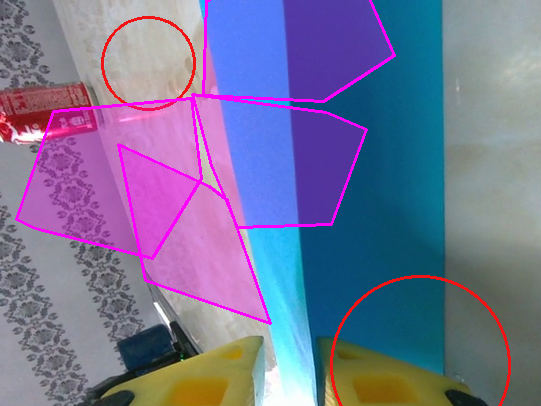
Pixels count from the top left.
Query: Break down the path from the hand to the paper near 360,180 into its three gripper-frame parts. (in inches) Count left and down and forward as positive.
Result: -0.6, -1.9, +0.0
